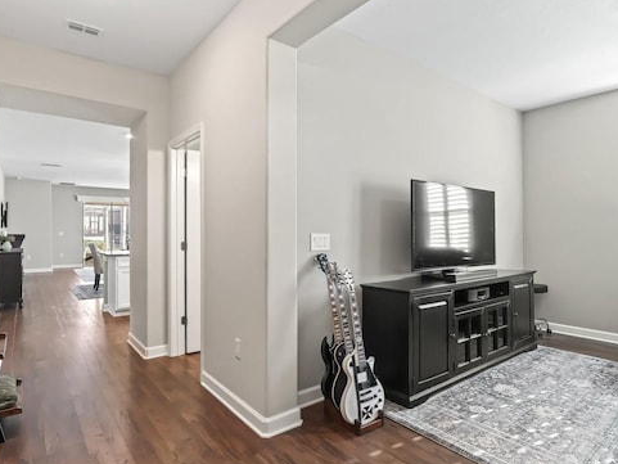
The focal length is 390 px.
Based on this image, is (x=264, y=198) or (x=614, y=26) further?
(x=614, y=26)

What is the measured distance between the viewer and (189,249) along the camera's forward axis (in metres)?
3.99

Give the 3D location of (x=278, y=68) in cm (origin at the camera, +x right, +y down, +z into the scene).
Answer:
(-19, -103, 242)

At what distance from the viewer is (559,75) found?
3.88m

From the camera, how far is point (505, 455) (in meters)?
2.15

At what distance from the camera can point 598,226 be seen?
4.45 meters

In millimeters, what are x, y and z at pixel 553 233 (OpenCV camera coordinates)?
(3047, 11, 4810)

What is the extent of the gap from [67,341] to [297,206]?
11.5 feet

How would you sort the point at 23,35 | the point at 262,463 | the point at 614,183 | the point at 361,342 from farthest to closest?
the point at 614,183 → the point at 23,35 → the point at 361,342 → the point at 262,463

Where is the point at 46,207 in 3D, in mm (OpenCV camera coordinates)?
(-7662, -727, 11428)

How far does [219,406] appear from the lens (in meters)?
2.81

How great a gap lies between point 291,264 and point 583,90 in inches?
162

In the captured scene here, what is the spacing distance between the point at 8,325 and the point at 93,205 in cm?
882

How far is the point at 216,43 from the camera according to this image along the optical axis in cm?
297

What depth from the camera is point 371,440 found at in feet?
7.73

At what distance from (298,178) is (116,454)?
2.02 m

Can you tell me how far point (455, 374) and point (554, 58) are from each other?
117 inches

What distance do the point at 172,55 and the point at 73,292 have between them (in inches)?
251

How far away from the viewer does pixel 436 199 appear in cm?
333

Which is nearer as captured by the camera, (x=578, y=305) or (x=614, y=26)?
(x=614, y=26)

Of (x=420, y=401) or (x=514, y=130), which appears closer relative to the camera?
(x=420, y=401)

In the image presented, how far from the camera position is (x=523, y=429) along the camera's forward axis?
95.3 inches

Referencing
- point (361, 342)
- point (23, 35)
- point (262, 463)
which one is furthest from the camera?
point (23, 35)
